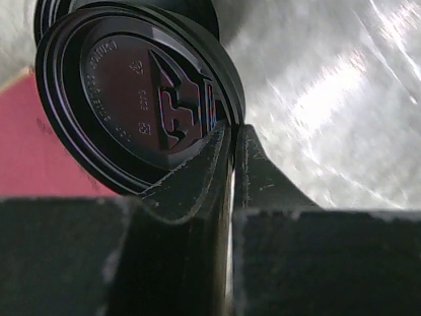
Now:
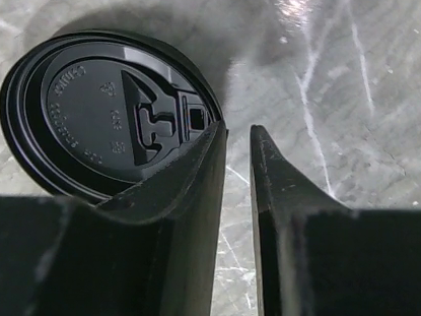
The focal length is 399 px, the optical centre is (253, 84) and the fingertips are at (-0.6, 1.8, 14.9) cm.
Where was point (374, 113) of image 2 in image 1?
out of view
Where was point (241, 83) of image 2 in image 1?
[386, 137]
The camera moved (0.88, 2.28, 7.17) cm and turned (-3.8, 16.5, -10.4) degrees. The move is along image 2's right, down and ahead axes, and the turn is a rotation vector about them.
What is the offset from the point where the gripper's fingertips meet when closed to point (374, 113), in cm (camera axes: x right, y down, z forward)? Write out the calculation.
Match in image 1: out of view, so can't triangulate
Depth ≈ 19.1 cm
Right of the camera = (x - centre x) * depth / focal length = (374 - 253) * 19.1 / 399 = 5.8 cm
Down from the camera = (y - centre y) * depth / focal length = (113 - 84) * 19.1 / 399 = 1.4 cm
Offset = (right, down, depth) - fingertips = (5.8, 1.4, 19.1) - (-0.6, 1.8, 14.9) = (6.4, -0.4, 4.2) cm
Between the fingers? no
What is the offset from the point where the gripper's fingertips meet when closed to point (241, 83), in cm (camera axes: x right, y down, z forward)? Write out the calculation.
Match in image 1: (386, 137)
Lens distortion: small
With the camera's turn undone = (386, 137) rotated by (3.8, -16.5, 10.4) degrees = (258, 120)
Parallax in y = 120 - 83 = 37 px
Pixels from centre = 120 - 84 = 36 px
Depth = (focal length * move down - pixels from centre * move ahead) / parallax = (399 * 2.28 - 36 * 7.17) / 37 = (909.72 - 258.12) / 37 = 651.6 / 37 = 17.6 cm
Right of the camera = (x - centre x) * depth / focal length = (241 - 253) * 17.6 / 399 = -0.5 cm
Down from the camera = (y - centre y) * depth / focal length = (83 - 84) * 17.6 / 399 = 0.0 cm
Offset = (right, down, depth) - fingertips = (-0.5, 0.0, 17.6) - (-0.6, 1.8, 14.9) = (0.1, -1.8, 2.7) cm
Between the fingers? no
